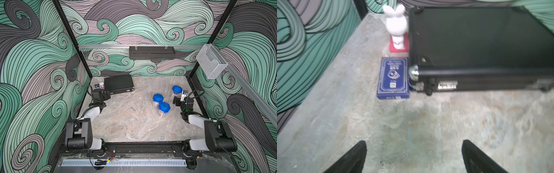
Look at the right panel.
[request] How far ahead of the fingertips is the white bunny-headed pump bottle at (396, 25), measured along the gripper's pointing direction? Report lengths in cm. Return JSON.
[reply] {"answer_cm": 16.2}
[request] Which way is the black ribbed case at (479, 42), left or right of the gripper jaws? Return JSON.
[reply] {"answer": "right"}
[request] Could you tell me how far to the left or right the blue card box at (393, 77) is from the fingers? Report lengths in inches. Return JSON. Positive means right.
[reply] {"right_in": -1.6}
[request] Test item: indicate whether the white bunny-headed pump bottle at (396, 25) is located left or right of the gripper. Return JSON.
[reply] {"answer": "left"}
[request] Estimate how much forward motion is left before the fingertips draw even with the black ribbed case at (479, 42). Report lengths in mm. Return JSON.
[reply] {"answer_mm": 132}
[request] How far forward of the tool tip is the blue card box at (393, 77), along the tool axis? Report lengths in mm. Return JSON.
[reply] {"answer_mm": 125}
